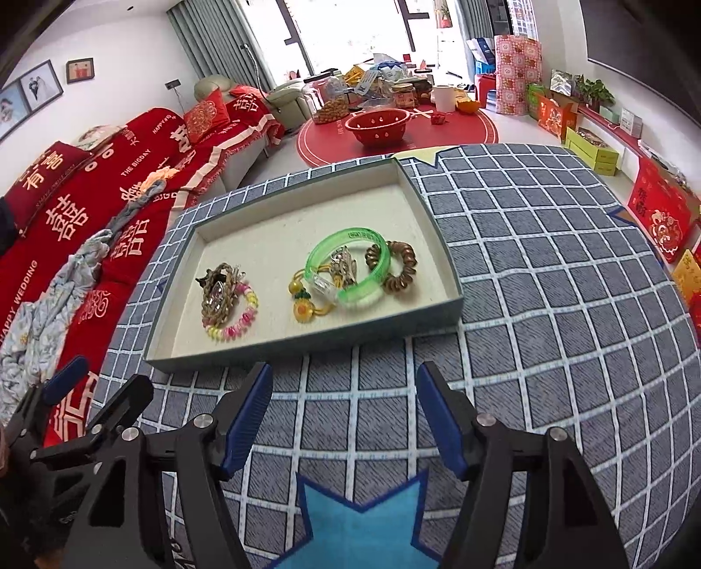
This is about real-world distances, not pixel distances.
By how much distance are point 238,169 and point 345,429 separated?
5.620 feet

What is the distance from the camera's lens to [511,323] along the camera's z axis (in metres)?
0.173

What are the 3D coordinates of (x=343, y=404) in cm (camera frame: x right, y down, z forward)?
(0.0, 7.3, 17.7)

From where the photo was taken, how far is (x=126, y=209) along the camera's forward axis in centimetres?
98.1

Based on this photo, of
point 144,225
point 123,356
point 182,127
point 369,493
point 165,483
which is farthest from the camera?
point 182,127

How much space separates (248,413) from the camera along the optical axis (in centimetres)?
8.4

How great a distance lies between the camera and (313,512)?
0.135m

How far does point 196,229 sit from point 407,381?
1.110 feet

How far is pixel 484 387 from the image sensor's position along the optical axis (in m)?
0.155

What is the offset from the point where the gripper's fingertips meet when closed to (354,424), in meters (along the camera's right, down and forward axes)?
(0.007, 0.047, 0.037)

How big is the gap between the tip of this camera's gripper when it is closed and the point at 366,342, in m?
0.068

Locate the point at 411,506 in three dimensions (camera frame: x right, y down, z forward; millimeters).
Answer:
(42, 126, 124)

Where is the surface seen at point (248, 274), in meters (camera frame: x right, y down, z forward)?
(-0.103, -0.027, 0.280)

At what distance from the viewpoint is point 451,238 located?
0.237m

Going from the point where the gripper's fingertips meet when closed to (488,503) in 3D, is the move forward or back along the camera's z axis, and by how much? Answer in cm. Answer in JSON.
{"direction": "back", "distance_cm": 8.7}

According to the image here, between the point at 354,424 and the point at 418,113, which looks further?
the point at 418,113

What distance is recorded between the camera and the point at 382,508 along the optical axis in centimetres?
12.8

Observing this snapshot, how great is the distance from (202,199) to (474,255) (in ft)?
4.085

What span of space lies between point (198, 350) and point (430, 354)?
21.6 cm

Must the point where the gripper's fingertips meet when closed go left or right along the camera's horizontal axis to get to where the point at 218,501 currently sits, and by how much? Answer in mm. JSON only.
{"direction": "left", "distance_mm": 31}

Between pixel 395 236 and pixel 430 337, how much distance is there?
0.366 ft

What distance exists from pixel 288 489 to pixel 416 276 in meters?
0.194

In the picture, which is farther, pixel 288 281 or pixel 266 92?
pixel 266 92

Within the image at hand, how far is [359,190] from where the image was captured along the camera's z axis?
31.2 cm

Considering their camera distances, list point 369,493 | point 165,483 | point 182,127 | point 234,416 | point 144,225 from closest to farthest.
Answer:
point 234,416 → point 369,493 → point 165,483 → point 144,225 → point 182,127

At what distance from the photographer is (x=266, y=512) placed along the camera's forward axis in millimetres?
140

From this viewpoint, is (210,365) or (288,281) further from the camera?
(288,281)
